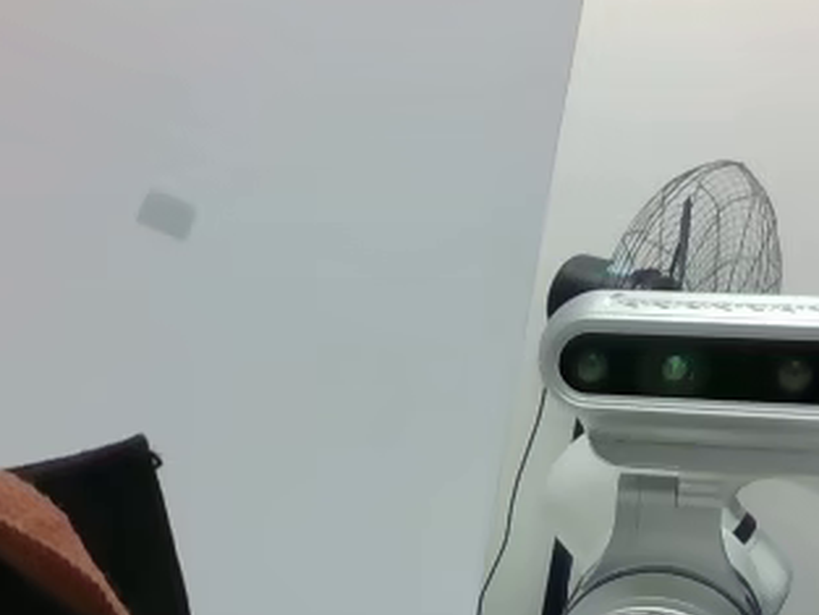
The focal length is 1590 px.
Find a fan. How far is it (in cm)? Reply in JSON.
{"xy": [702, 236], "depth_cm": 215.3}
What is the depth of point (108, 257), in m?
0.862
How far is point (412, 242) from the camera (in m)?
0.827
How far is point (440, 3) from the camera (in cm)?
80.5
